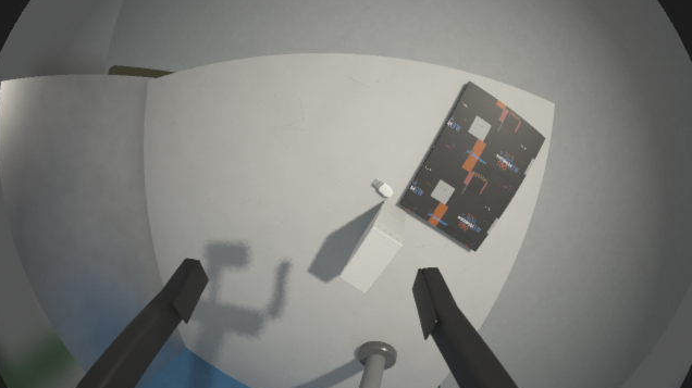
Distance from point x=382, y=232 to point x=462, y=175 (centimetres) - 17 centimeters
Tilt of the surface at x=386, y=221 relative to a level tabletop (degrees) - 90°
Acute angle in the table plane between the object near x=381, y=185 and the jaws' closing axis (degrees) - 39°
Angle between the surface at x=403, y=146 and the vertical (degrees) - 90°
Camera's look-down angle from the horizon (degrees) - 71°
